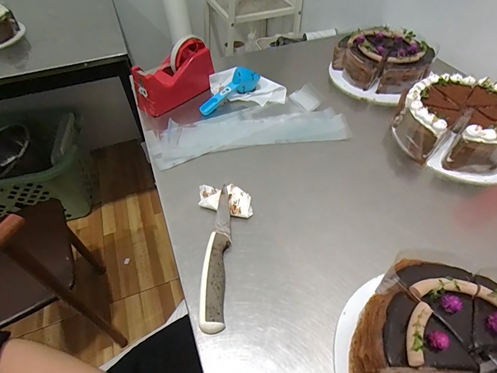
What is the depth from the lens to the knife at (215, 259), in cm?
36.8
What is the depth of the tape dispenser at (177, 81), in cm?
56.4
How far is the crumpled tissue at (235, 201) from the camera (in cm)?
42.5
